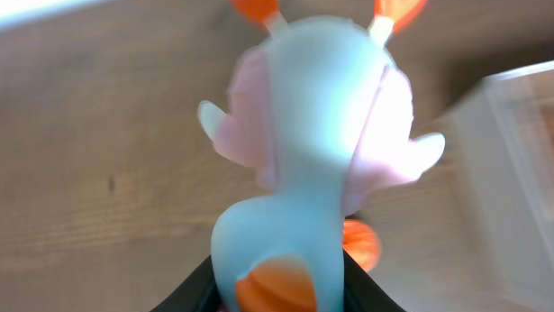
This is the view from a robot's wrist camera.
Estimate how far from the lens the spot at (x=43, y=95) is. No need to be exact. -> 39 centimetres
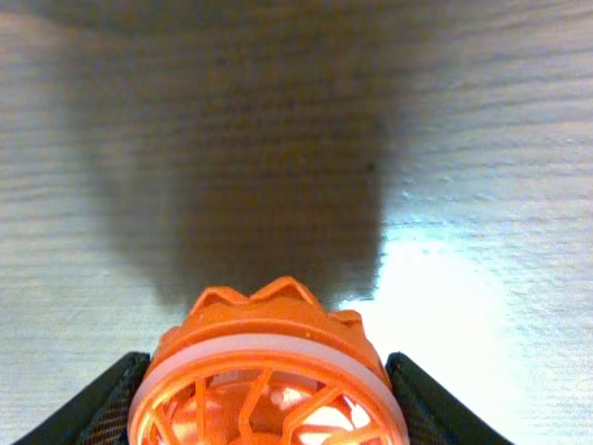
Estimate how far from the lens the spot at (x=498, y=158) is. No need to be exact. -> 9 centimetres
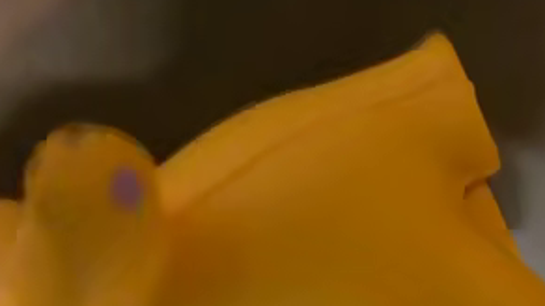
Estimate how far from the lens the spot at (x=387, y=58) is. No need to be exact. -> 14 centimetres
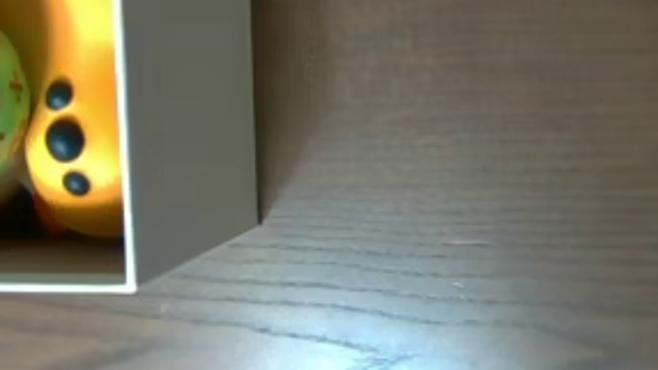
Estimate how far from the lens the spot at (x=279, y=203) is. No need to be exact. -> 32 centimetres
